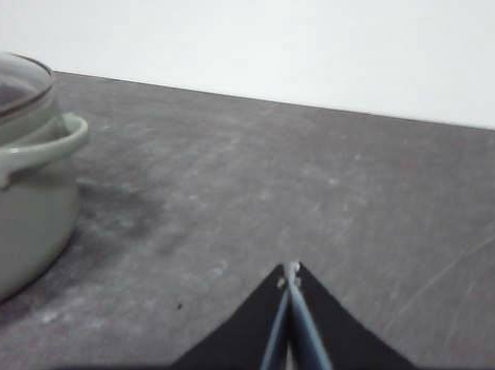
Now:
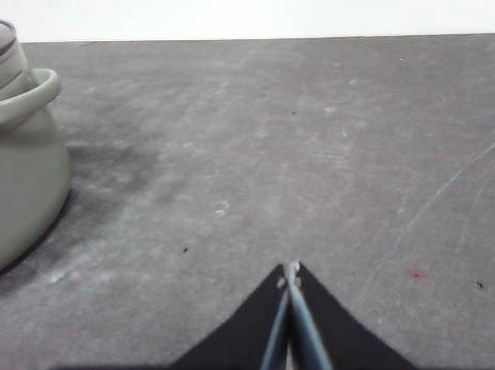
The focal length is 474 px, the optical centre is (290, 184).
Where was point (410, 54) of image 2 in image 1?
[414, 137]
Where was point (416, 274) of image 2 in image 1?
hidden
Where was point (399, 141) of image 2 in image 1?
[397, 224]
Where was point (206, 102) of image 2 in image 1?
[215, 157]
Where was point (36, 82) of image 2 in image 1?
[66, 129]
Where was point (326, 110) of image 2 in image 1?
[330, 181]
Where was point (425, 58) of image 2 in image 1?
[428, 144]
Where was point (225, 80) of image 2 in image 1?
[236, 137]
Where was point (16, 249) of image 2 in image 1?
[15, 284]
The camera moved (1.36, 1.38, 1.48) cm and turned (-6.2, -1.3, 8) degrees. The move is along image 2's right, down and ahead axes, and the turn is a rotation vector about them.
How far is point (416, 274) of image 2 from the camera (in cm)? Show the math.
Same point in image 1: hidden, so can't triangulate
Depth by eye ≈ 30.1 cm
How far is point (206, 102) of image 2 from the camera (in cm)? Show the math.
Same point in image 1: (215, 157)
Lens distortion: small
Without the rotation = (215, 157) rotated by (6.2, 1.3, -8) degrees = (219, 115)
Disparity in x = 219 - 206 = 13 px
Pixels from centre = 219 - 290 = -71 px
Depth = (focal length * move right - pixels from centre * move ahead) / disparity = (474 * 1.36 - (-71) * 1.48) / 13 = (644.64 - (-105.08)) / 13 = 749.72 / 13 = 57.7 cm
